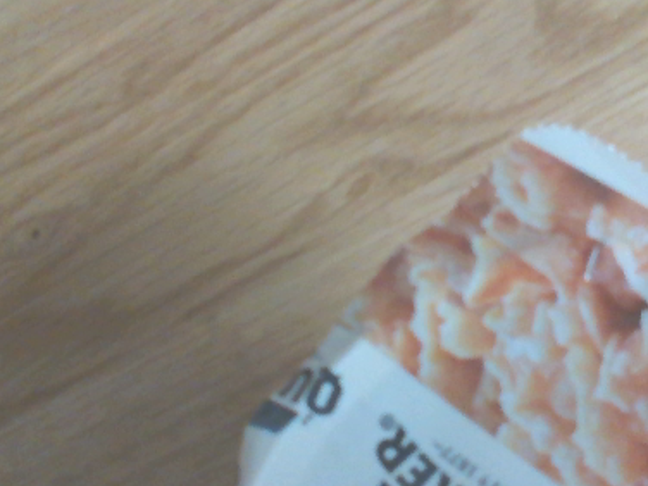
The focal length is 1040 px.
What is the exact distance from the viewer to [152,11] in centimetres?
22.3

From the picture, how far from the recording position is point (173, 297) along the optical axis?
0.21 m

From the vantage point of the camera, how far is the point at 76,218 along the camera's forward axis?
0.21 metres

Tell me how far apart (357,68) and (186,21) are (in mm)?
38

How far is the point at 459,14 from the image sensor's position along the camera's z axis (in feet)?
0.71

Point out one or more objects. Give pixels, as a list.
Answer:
- lid [576, 481]

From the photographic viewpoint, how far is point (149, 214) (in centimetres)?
21.2

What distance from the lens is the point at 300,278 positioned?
0.21 metres

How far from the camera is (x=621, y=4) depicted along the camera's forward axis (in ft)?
0.70

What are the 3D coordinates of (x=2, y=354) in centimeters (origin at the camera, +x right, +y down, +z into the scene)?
(-6.3, 2.2, 20.7)

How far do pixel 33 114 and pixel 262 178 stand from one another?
51 mm

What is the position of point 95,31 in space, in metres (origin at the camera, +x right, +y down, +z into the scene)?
(-0.048, -0.045, 0.223)

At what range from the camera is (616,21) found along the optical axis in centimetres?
21.3
